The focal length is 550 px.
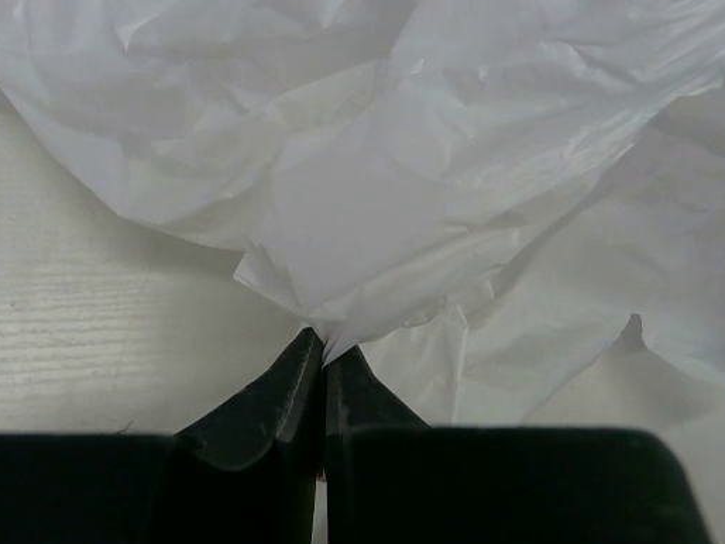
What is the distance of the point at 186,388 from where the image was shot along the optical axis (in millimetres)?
244

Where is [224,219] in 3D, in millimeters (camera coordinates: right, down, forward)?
(-59, -22, 233)

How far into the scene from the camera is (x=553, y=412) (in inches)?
13.28

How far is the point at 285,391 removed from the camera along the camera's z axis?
0.323 feet

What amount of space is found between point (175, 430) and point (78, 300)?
7.0 cm

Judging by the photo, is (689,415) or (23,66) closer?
(23,66)

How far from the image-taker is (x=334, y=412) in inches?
3.55

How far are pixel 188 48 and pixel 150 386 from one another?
145 millimetres

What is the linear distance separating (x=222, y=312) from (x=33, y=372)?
8.2cm

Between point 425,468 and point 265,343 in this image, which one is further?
point 265,343

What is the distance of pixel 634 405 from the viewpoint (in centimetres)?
37.3

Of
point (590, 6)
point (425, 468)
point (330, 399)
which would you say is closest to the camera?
point (425, 468)

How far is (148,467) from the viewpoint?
32 millimetres

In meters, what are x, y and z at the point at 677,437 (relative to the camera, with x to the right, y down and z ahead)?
(0.220, 0.116, 0.386)

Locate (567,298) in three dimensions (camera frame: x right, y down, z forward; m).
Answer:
(0.113, 0.014, 0.306)

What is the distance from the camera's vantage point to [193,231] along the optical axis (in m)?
0.23

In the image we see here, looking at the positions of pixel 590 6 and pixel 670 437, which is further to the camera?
pixel 670 437

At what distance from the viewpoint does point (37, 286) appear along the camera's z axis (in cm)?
22.5

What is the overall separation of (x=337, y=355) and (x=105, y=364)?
0.502ft

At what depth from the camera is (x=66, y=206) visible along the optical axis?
0.24m

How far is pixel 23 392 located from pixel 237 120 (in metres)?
0.14

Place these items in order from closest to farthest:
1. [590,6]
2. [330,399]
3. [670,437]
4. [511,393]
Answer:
[330,399] < [590,6] < [511,393] < [670,437]

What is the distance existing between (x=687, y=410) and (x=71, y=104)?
0.43m
